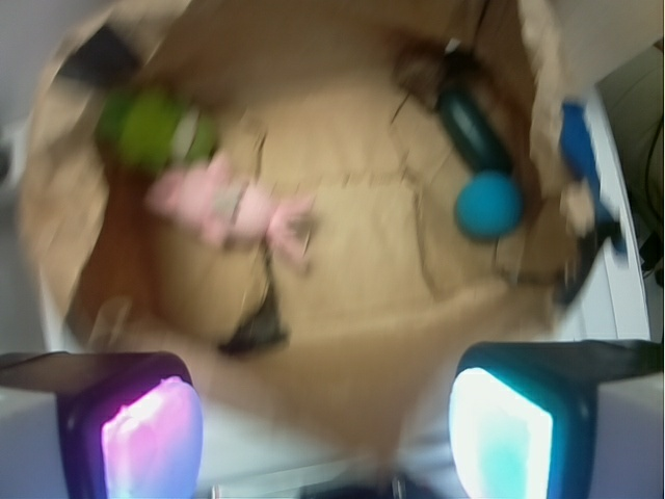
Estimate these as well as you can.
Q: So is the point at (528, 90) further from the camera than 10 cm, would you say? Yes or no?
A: yes
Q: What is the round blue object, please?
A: A ball.
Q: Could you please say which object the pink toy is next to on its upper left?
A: The pink toy is next to a green object.
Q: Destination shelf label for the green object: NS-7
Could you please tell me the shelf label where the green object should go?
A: The green object should go to shelf NS-7.
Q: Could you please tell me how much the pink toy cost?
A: Can't tell from the photo.
